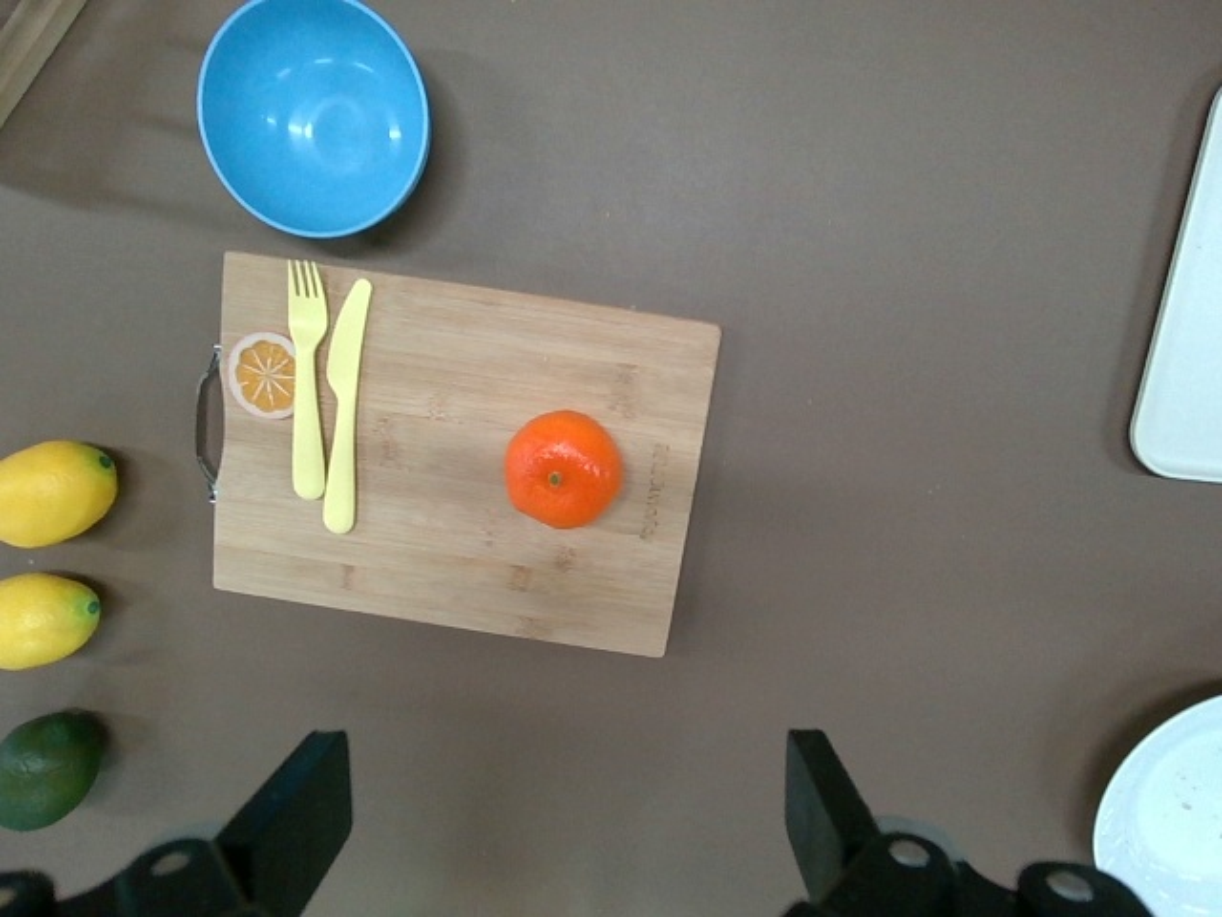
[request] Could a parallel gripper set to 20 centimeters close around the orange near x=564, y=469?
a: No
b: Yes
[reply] b
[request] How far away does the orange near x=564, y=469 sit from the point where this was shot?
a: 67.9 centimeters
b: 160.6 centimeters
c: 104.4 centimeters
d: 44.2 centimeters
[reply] d
